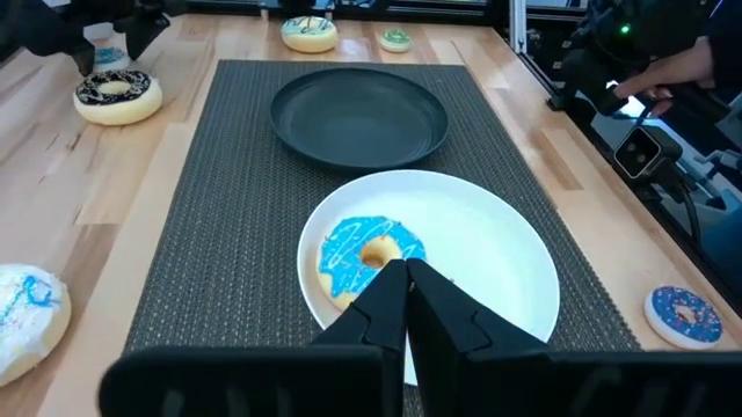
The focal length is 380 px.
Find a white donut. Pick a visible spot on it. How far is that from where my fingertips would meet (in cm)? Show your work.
Where the fingertips would meet: at (408, 278), depth ≈ 11.0 cm
White donut: at (35, 297), depth ≈ 22.8 cm
Forward = object depth − fingertip depth = 22.8 − 11.0 = 11.8 cm
Right of the fingertips ≈ -21.8 cm
Down from the fingertips ≈ 3.3 cm
Distance = √(forward² + right² + down²) = √(11.8² + (-21.8)² + 3.3²) = 25.0 cm
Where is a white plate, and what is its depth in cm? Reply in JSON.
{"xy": [485, 249], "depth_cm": 31.6}
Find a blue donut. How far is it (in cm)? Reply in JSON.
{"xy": [676, 302], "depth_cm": 28.5}
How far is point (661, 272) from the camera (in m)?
0.324
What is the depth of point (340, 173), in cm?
35.8
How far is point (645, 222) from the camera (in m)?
0.367
